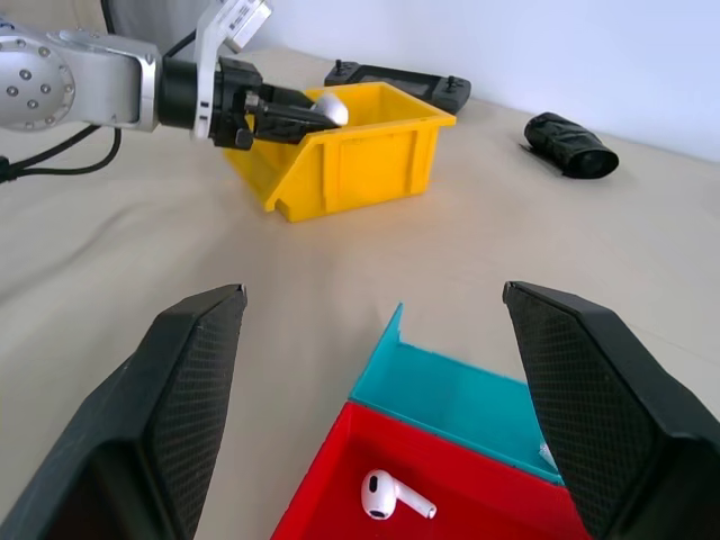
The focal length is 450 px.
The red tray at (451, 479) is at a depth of 19.7 centimetres.
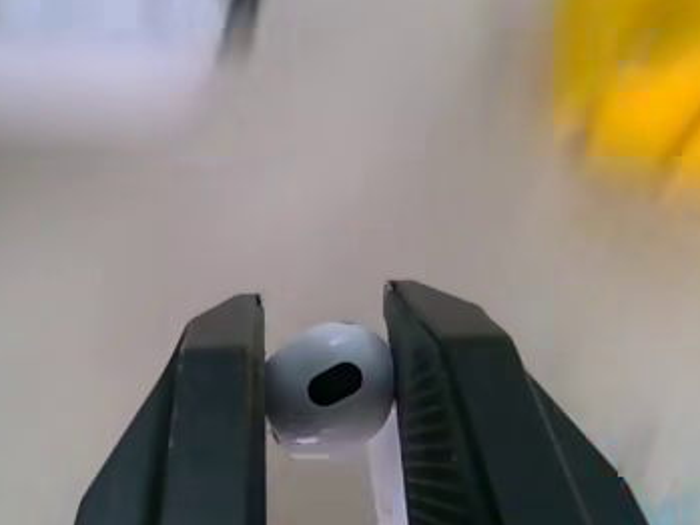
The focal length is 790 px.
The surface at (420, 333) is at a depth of 8.4 centimetres.
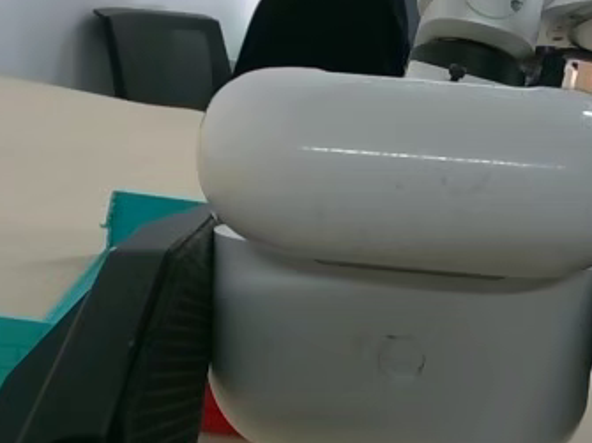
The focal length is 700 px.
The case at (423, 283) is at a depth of 8.2 centimetres.
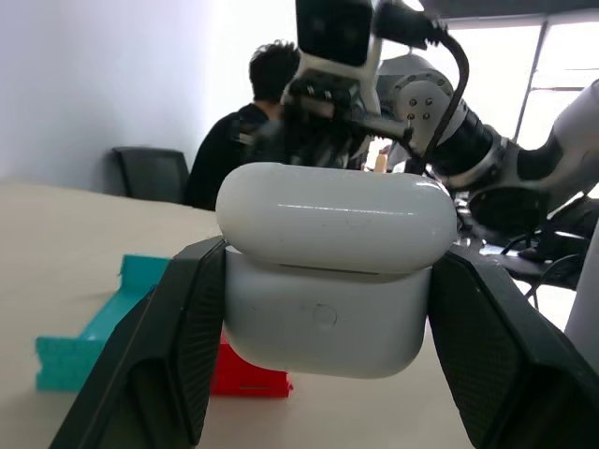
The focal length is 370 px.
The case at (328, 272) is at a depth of 8.2 centimetres.
